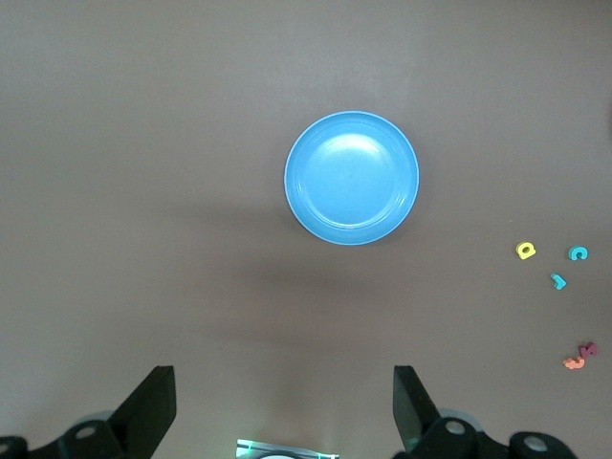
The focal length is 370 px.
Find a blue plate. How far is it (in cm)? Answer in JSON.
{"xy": [351, 169], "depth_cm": 56.0}
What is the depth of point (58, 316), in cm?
64.4
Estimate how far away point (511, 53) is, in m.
0.518
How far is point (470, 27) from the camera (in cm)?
51.3
